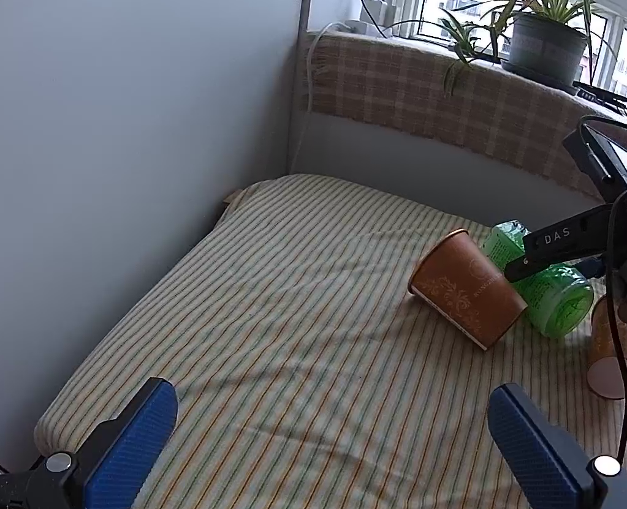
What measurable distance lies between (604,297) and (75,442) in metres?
0.444

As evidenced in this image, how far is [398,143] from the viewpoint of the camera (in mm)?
553

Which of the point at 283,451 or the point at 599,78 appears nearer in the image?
the point at 283,451

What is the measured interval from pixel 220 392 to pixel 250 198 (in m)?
0.273

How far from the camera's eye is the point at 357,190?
48.9 centimetres

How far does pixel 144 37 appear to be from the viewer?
0.272 metres

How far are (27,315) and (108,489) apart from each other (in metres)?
0.263

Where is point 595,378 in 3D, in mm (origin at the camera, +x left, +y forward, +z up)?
(-234, 237, -100)

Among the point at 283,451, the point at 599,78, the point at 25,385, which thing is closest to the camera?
the point at 283,451

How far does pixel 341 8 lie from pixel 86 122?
20.54 inches

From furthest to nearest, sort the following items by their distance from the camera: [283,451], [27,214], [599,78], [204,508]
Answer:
[599,78]
[27,214]
[283,451]
[204,508]

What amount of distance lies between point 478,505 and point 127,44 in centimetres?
42.6

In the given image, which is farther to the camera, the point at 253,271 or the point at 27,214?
the point at 253,271

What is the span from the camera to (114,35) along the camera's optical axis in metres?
0.240

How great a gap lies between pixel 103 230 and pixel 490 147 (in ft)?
1.658

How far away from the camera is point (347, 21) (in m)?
0.614

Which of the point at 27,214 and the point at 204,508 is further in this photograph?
the point at 27,214

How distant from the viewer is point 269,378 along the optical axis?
0.242 m

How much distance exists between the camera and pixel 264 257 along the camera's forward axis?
0.353 metres

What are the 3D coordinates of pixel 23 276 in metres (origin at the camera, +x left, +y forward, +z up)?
(0.229, 0.233, -0.013)

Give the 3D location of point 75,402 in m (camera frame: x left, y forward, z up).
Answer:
(0.167, 0.209, -0.099)

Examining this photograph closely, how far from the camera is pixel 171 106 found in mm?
344

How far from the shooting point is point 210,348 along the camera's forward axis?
258 millimetres
